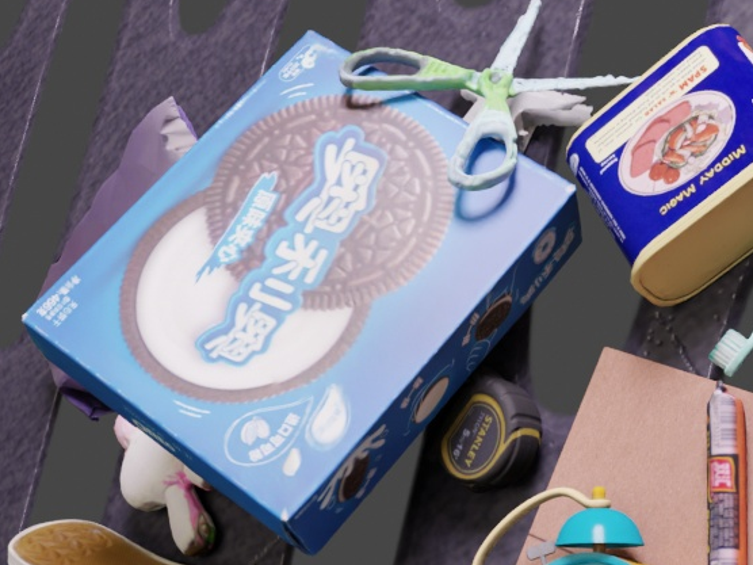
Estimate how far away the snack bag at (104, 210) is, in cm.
82.1
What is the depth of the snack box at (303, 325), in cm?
67.1
